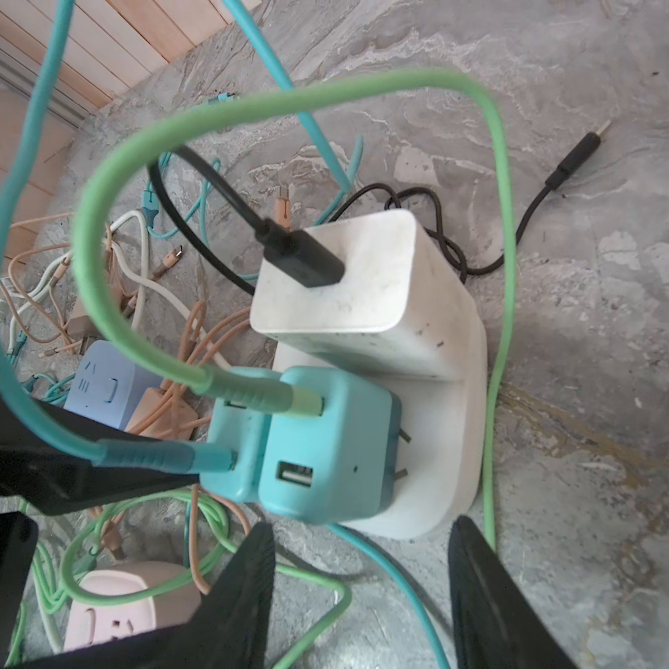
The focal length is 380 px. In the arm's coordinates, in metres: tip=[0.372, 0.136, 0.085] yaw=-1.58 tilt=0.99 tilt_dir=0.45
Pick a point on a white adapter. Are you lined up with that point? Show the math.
White adapter: pixel (391, 326)
Where the gripper would land, going straight down: (408, 527)
Gap right in the image ~ 0.022 m (measured parallel to the ground, though from here the point appears left of the landing spot)
Gap up in the image ~ 0.044 m
Image right, in the arm's axes = (cos(yaw), sin(yaw)) = (cos(-1.58), sin(-1.58)) = (-0.009, -1.000)
Image up, in the arm's axes = (-sin(yaw), cos(yaw)) = (1.000, -0.009)
Move = gap right * image right + gap up * image up = 0.022 * (-0.009, -1.000) + 0.044 * (1.000, -0.009) = (0.044, -0.022) m
Target = tip + move = (0.372, 0.136) + (0.044, -0.022) = (0.416, 0.114) m
Length of the move = sqrt(0.044**2 + (-0.022)**2) = 0.049 m
Lined up (within 0.02 m)? 0.049 >= 0.02, so no
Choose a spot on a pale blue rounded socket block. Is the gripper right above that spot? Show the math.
Pale blue rounded socket block: pixel (328, 477)
Where the gripper would land, going straight down: (408, 527)
Gap right in the image ~ -0.004 m
Gap up in the image ~ 0.014 m
Image right, in the arm's axes = (cos(yaw), sin(yaw)) = (cos(-1.58), sin(-1.58)) = (-0.009, -1.000)
Image up, in the arm's axes = (-sin(yaw), cos(yaw)) = (1.000, -0.009)
Move = gap right * image right + gap up * image up = -0.004 * (-0.009, -1.000) + 0.014 * (1.000, -0.009) = (0.014, 0.004) m
Target = tip + move = (0.372, 0.136) + (0.014, 0.004) = (0.386, 0.140) m
Length of the move = sqrt(0.014**2 + 0.004**2) = 0.015 m
Lined up (within 0.02 m)? 0.015 < 0.02, so yes
